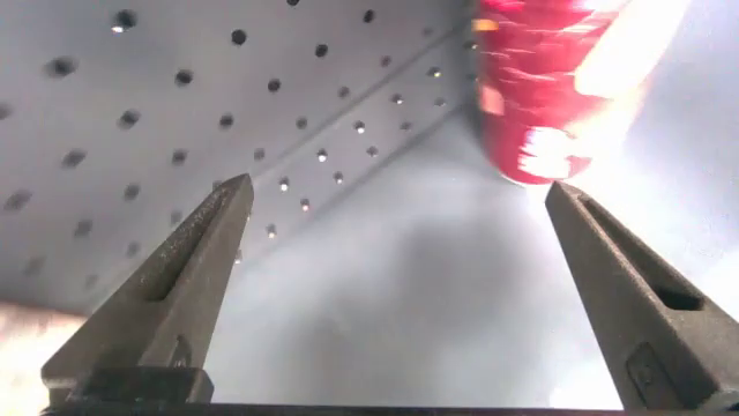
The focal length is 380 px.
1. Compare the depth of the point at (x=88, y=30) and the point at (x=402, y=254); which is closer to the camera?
point at (x=88, y=30)
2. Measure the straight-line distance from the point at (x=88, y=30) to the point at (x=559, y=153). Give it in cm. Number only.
18.7
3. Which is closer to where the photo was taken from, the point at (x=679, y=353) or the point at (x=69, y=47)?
point at (x=679, y=353)
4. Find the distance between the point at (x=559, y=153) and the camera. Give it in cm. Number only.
17.7
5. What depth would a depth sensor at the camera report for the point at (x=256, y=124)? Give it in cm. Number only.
16.8
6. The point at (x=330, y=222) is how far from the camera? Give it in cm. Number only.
22.5
